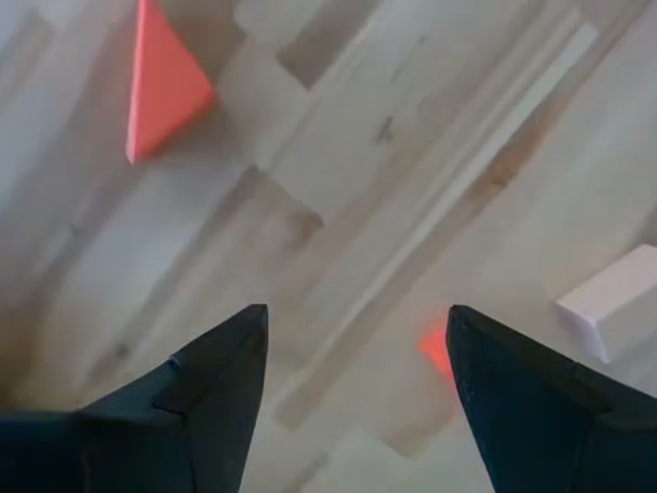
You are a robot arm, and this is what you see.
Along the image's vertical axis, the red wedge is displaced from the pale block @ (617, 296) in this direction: up.
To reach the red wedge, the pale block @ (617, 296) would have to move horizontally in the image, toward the left.
